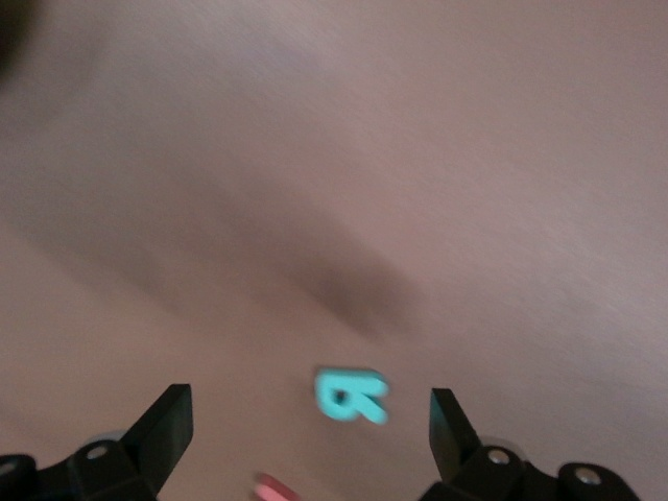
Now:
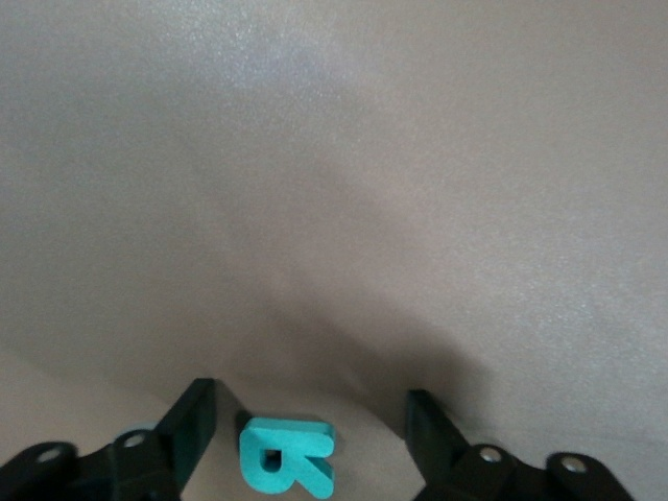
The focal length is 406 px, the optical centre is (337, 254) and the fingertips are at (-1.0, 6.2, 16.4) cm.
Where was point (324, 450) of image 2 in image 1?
[378, 390]
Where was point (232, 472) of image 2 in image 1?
[309, 405]
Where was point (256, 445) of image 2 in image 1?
[327, 386]
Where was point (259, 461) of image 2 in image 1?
[330, 398]
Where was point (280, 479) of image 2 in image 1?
[346, 410]
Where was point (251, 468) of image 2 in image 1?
[324, 402]
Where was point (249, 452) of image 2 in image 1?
[323, 391]
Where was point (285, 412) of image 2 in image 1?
[347, 365]
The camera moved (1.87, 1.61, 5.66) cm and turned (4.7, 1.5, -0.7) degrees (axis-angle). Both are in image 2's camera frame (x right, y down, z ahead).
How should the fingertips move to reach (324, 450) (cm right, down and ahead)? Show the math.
Same point in image 1: (378, 390)
Lens distortion: small
Without the rotation = (378, 390) rotated by (-4.7, -1.5, 0.7) degrees = (366, 428)
Disparity in x = 366 − 324 = 42 px
Pixels from centre = 366 − 337 = 29 px
Depth = (focal length × move right − pixels from centre × move ahead) / disparity = (406 × 1.87 − 29 × 5.66) / 42 = (759.22 − 164.14) / 42 = 595.08 / 42 = 14.2 cm
Right of the camera = (x − centre x) × depth / focal length = (324 − 337) × 14.2 / 406 = -0.5 cm
Down from the camera = (y − centre y) × depth / focal length = (450 − 254) × 14.2 / 406 = 6.9 cm
From the fingertips = (right, down, depth) − fingertips = (-0.5, 6.9, 14.2) − (-1.0, 6.2, 16.4) = (0.5, 0.7, -2.2) cm
Would the fingertips close on that exact spot? yes
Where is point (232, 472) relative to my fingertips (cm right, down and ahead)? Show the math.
Same point in image 1: (309, 405)
Lens distortion: small
Without the rotation = (309, 405) rotated by (-4.7, -1.5, 0.7) degrees = (295, 444)
Disparity in x = 295 − 232 = 63 px
Pixels from centre = 295 − 337 = -42 px
Depth = (focal length × move right − pixels from centre × move ahead) / disparity = (406 × 1.87 − (-42) × 5.66) / 63 = (759.22 − (-237.72)) / 63 = 996.94 / 63 = 15.8 cm
Right of the camera = (x − centre x) × depth / focal length = (232 − 337) × 15.8 / 406 = -4.1 cm
Down from the camera = (y − centre y) × depth / focal length = (472 − 254) × 15.8 / 406 = 8.5 cm
From the fingertips = (right, down, depth) − fingertips = (-4.1, 8.5, 15.8) − (-1.0, 6.2, 16.4) = (-3.1, 2.3, -0.6) cm
Would the fingertips close on that exact spot? no
